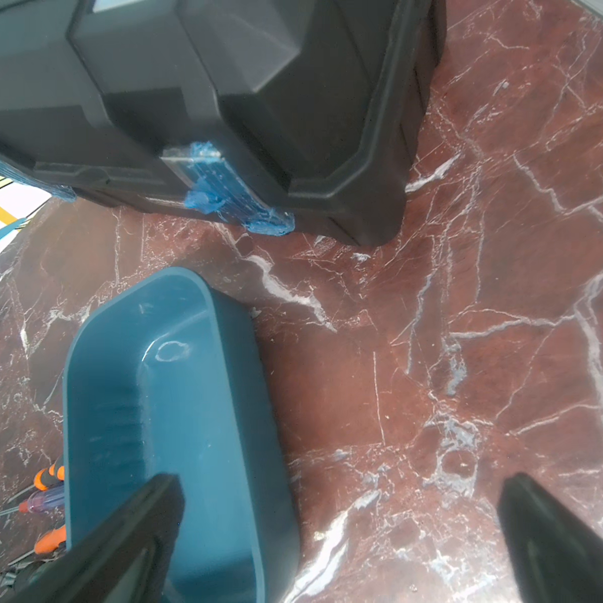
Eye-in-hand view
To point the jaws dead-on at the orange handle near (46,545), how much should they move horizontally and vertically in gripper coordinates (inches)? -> 11.2 inches left, then 10.2 inches down
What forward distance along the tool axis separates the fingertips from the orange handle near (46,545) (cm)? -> Approximately 12.8 centimeters
